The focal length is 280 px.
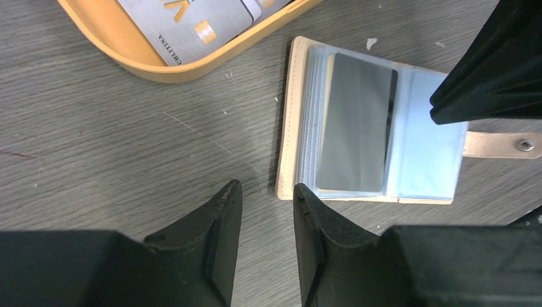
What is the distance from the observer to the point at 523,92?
0.131m

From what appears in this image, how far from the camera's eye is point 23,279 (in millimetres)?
31

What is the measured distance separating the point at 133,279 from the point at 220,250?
0.159 feet

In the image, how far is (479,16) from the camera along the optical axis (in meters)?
0.224

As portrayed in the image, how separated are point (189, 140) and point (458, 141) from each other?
0.199 meters

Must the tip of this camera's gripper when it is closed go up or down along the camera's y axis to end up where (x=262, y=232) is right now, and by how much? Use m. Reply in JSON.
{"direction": "down", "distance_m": 0.033}

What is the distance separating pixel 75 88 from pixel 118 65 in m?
0.025

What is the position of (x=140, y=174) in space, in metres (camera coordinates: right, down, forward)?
(-0.075, 0.011, 0.159)

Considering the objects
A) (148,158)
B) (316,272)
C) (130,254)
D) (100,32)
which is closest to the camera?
(130,254)

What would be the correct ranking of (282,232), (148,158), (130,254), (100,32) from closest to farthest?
(130,254)
(100,32)
(148,158)
(282,232)

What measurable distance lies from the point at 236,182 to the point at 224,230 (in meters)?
0.056

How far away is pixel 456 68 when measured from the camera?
0.153 meters

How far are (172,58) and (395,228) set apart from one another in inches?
5.85

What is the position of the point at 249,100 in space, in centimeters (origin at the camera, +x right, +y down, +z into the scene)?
(-1.3, -3.4, 17.4)

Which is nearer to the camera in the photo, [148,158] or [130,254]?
[130,254]

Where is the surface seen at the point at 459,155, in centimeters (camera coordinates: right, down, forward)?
(14.7, 0.0, 21.3)

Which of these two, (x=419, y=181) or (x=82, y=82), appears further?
(x=419, y=181)

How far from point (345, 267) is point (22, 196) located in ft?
0.560

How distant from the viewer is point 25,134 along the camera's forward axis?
5.55 inches

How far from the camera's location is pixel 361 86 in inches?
6.94

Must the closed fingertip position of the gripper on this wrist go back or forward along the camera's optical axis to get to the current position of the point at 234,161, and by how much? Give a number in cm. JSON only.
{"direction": "forward", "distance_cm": 2.5}

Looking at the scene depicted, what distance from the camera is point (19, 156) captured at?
141mm

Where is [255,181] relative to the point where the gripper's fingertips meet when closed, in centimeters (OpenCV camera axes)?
(-0.8, -0.1, 3.0)

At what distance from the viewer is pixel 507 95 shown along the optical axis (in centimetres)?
13.6

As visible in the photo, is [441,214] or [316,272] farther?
[441,214]

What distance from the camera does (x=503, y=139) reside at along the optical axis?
22.1 cm

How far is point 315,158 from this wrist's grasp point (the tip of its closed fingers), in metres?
0.041
